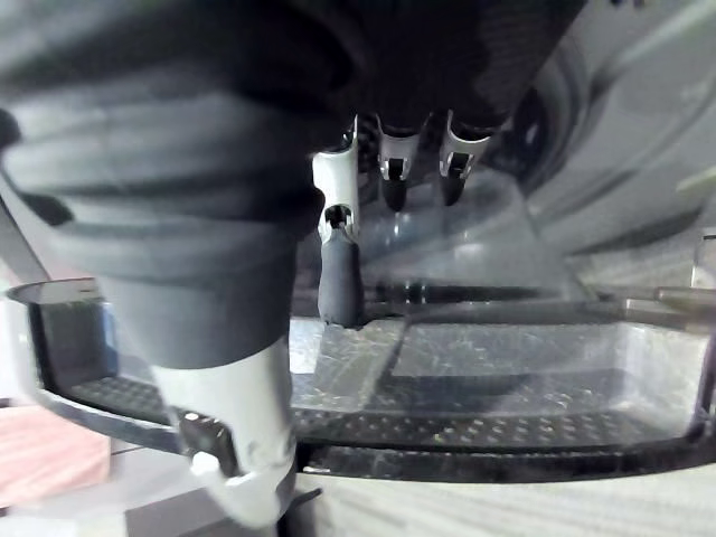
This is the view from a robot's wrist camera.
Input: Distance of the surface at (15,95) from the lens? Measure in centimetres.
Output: 3.9
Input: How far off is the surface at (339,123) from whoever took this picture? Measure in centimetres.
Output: 6.0
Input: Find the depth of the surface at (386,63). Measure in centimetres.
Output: 6.2
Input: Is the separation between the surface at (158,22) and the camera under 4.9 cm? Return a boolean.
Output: true
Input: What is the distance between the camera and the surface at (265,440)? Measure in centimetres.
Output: 7.8
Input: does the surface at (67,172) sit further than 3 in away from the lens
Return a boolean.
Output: false
